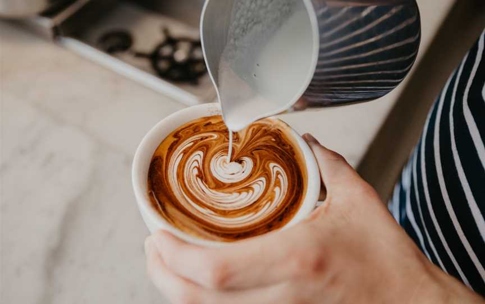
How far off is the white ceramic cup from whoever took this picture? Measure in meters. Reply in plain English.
0.339m, roughly.
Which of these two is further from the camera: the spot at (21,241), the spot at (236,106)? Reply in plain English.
I think the spot at (21,241).
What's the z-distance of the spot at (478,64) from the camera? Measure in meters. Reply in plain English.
That's 0.338m.
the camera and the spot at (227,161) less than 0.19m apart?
No.
